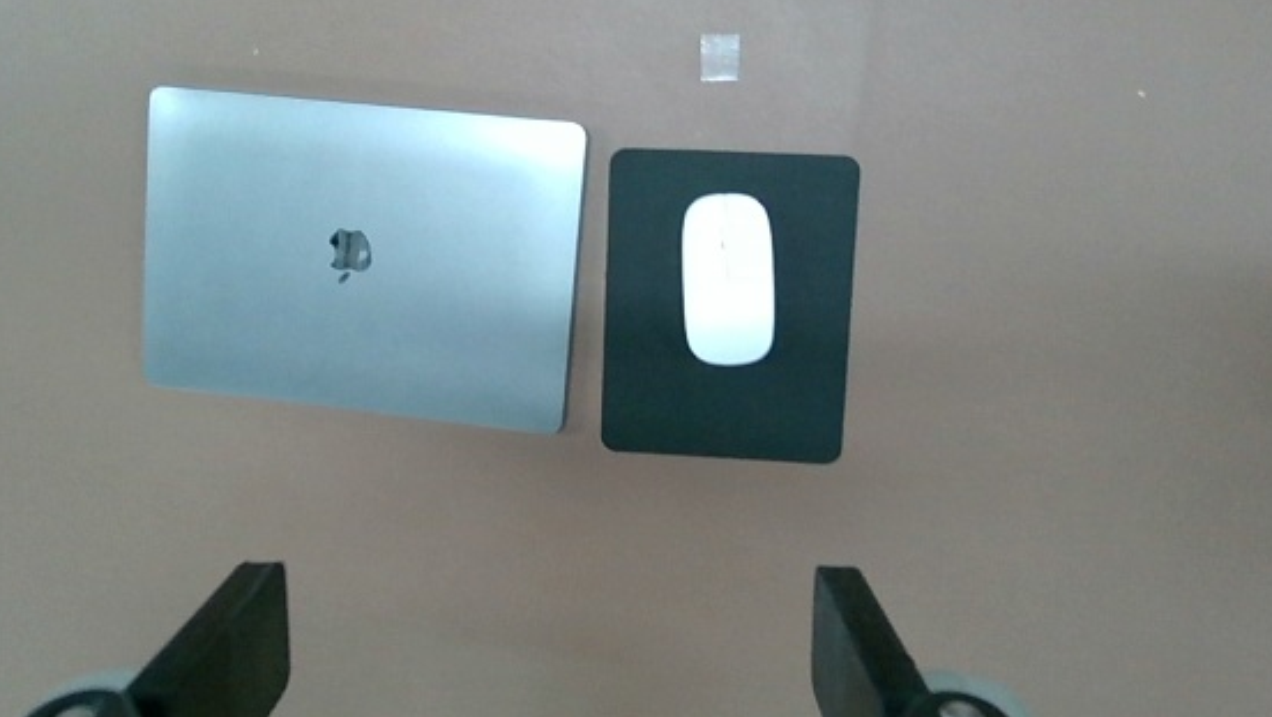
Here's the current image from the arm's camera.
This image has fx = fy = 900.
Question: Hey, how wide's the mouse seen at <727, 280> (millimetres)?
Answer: About 60 millimetres, judging by the image.

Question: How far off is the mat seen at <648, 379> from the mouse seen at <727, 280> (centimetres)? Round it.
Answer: ~9 centimetres

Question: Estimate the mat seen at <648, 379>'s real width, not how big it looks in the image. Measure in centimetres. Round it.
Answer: Just about 16 centimetres.

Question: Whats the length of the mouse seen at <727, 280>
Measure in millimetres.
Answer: 114 millimetres.

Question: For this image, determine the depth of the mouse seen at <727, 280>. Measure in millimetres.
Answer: Around 591 millimetres.

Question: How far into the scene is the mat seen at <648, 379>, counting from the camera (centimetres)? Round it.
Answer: I'd estimate 61 centimetres.

